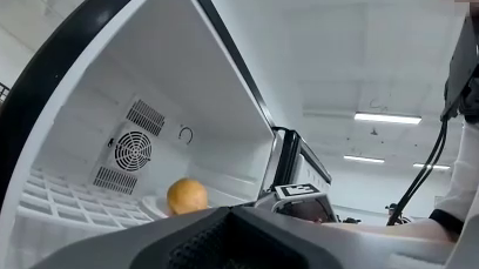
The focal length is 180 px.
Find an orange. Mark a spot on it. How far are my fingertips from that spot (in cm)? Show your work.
Where the fingertips would meet: pixel (244, 204), depth ≈ 11.0 cm
Orange: pixel (187, 197), depth ≈ 30.7 cm
Forward = object depth - fingertip depth = 30.7 - 11.0 = 19.7 cm
Right of the fingertips ≈ -9.0 cm
Down from the fingertips ≈ 8.5 cm
Distance = √(forward² + right² + down²) = √(19.7² + (-9.0)² + 8.5²) = 23.3 cm
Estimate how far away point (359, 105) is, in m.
3.520
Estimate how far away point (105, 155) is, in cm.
27.5
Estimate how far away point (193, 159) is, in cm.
46.6
